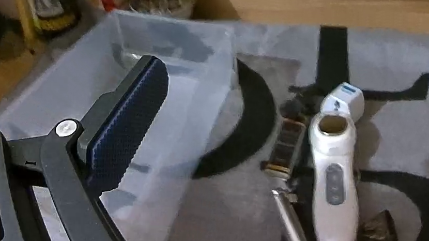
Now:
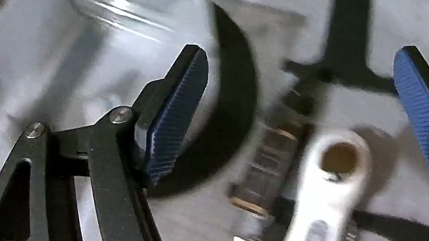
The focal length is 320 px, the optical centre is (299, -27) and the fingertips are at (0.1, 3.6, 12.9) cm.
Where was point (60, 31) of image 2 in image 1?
[109, 79]
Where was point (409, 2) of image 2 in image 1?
[376, 46]
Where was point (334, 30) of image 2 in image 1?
[321, 67]
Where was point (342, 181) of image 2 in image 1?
[341, 134]
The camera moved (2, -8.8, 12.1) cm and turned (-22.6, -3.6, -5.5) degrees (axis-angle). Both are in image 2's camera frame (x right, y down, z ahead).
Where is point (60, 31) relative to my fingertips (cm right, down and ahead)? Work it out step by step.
Same point in image 1: (109, 79)
Lens distortion: large, but it mostly cancels out here
Without the rotation = (109, 79) rotated by (22.6, 3.6, 5.5) degrees = (139, -68)
Parallax in y = -68 − 31 = -99 px
Pixels from centre = -68 − (-27) = -41 px
Depth = (focal length × move down − pixels from centre × move ahead) / parallax = (320 × (-8.8) − (-41) × 12.1) / (-99) = (-2816 − (-496.1)) / (-99) = -2319.9 / (-99) = 23.4 cm
Right of the camera ≈ -22.4 cm
Down from the camera ≈ 5.4 cm
Offset = (right, down, depth) − fingertips = (-22.4, 5.4, 23.4) − (0.1, 3.6, 12.9) = (-22.5, 1.8, 10.5) cm
Would the fingertips close on that exact spot? no
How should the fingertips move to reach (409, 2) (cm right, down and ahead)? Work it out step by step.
Same point in image 1: (376, 46)
Lens distortion: small
Without the rotation = (376, 46) rotated by (22.6, 3.6, 5.5) degrees = (395, -74)
Parallax in y = -74 − 2 = -76 px
Pixels from centre = -74 − (-27) = -47 px
Depth = (focal length × move down − pixels from centre × move ahead) / parallax = (320 × (-8.8) − (-47) × 12.1) / (-76) = (-2816 − (-568.7)) / (-76) = -2247.3 / (-76) = 29.6 cm
Right of the camera ≈ 10.6 cm
Down from the camera ≈ 2.8 cm
Offset = (right, down, depth) − fingertips = (10.6, 2.8, 29.6) − (0.1, 3.6, 12.9) = (10.5, -0.8, 16.7) cm
Would the fingertips close on that exact spot? no
